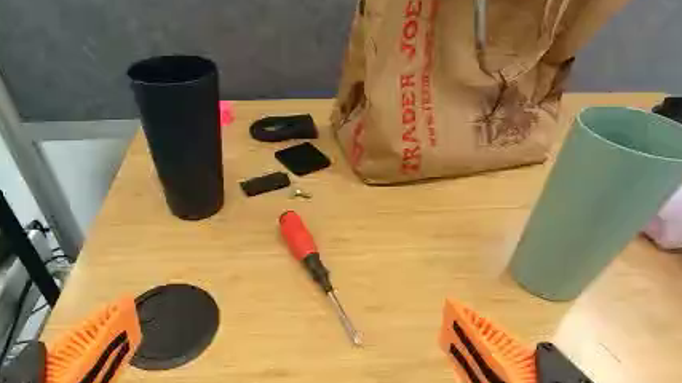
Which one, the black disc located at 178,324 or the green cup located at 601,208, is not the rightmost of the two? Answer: The black disc.
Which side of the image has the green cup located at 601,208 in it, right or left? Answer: Right.
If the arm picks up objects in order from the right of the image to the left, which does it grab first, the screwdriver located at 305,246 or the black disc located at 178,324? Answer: The screwdriver.
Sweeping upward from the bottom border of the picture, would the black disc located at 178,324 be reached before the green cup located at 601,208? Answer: Yes.
